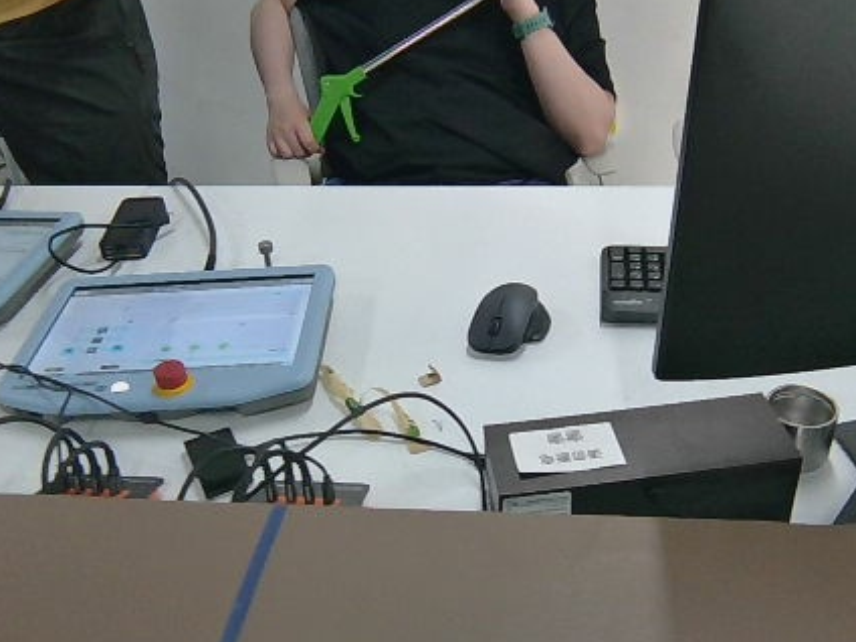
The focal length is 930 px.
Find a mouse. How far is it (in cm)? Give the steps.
Position in the image: (511, 315)
Edges: (468, 337), (541, 304)
Size in the image = √((541 − 468)² + (337 − 304)²) = 80 px
True size ≈ 8.1 cm
Distance from the camera = focal length × true size ÷ size in the image = 930 × 8.1 ÷ 80 = 94.2 cm
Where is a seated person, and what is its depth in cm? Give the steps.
Position in the image: (455, 39)
Edges: (251, 36), (602, 36)
Size in the image = 602 − 251 = 351 px
True size ≈ 62.7 cm
Distance from the camera = focal length × true size ÷ size in the image = 930 × 62.7 ÷ 351 = 166.1 cm
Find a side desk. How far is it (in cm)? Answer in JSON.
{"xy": [433, 251], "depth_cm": 108.0}
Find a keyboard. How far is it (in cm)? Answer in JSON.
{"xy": [636, 281], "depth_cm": 97.5}
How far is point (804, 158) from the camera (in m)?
0.545
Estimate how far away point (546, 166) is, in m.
1.553
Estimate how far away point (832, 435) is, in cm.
74.9
